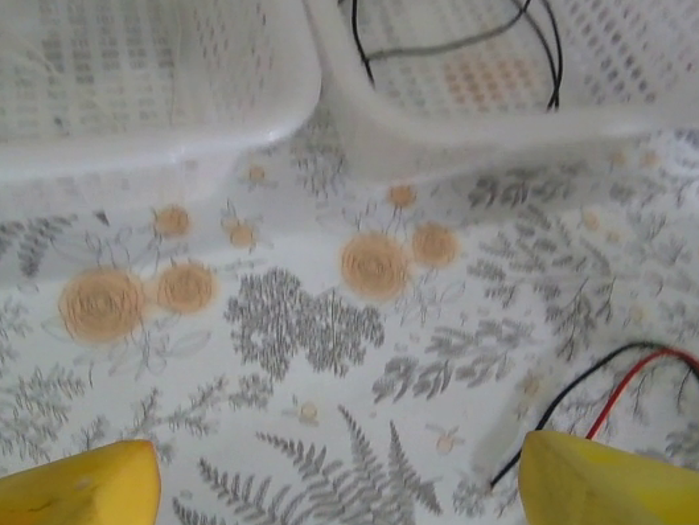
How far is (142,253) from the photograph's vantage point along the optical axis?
268 mm

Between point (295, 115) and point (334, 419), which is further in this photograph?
point (334, 419)

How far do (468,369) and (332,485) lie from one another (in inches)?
3.86

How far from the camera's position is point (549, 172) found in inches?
14.34

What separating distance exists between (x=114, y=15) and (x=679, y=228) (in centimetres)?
40.9

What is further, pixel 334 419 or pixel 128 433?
pixel 334 419

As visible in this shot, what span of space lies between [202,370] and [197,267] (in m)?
0.056

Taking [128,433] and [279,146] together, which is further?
[279,146]

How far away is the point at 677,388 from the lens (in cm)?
31.6

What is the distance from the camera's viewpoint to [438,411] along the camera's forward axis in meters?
0.273

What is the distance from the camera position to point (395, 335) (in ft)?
0.934

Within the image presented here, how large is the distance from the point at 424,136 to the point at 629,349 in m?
0.207

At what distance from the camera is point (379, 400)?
0.268 meters

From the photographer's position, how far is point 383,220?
0.314 metres

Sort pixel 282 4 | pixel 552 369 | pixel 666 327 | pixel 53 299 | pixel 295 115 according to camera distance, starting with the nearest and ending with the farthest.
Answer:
1. pixel 295 115
2. pixel 282 4
3. pixel 53 299
4. pixel 552 369
5. pixel 666 327

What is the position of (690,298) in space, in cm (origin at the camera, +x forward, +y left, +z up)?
(34.8, -22.7, -2.4)

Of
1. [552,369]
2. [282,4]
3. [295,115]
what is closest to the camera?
[295,115]

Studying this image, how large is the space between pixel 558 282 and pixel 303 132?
7.31 inches

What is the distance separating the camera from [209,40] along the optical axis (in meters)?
0.299

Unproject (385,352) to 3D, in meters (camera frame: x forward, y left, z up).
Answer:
(0.279, -0.019, -0.049)

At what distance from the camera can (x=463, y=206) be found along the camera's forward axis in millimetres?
333

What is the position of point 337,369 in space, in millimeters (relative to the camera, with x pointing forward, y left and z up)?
(269, 6, -56)

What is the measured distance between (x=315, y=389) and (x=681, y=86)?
29.4 cm
